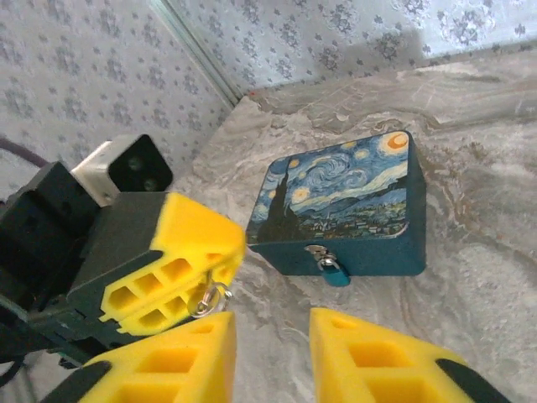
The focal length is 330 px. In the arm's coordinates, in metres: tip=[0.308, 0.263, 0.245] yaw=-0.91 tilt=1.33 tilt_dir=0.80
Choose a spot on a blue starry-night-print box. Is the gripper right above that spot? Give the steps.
Blue starry-night-print box: at (340, 201)
Going straight down, the gripper lands: below the image
Gap right in the image ~ -0.008 m
Gap up in the image ~ 0.189 m
Image right, in the arm's axes = (cos(yaw), sin(yaw)) = (cos(-0.91), sin(-0.91)) = (0.614, -0.790)
Image up, in the arm's axes = (-sin(yaw), cos(yaw)) = (0.790, 0.614)
Move = gap right * image right + gap up * image up = -0.008 * (0.614, -0.790) + 0.189 * (0.790, 0.614) = (0.144, 0.122) m
Target = tip + move = (0.308, 0.263) + (0.144, 0.122) = (0.452, 0.385) m
Length of the move = sqrt(0.144**2 + 0.122**2) = 0.189 m
Lined up (within 0.02 m)? 0.189 >= 0.02, so no
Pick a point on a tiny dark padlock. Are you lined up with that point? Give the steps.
Tiny dark padlock: at (333, 270)
Going straight down, the gripper lands: below the image
Gap right in the image ~ -0.043 m
Gap up in the image ~ 0.153 m
Image right, in the arm's axes = (cos(yaw), sin(yaw)) = (cos(-0.91), sin(-0.91)) = (0.614, -0.790)
Image up, in the arm's axes = (-sin(yaw), cos(yaw)) = (0.790, 0.614)
Move = gap right * image right + gap up * image up = -0.043 * (0.614, -0.790) + 0.153 * (0.790, 0.614) = (0.094, 0.128) m
Target = tip + move = (0.308, 0.263) + (0.094, 0.128) = (0.402, 0.391) m
Length of the move = sqrt(0.094**2 + 0.128**2) = 0.159 m
Lined up (within 0.02 m)? 0.159 >= 0.02, so no
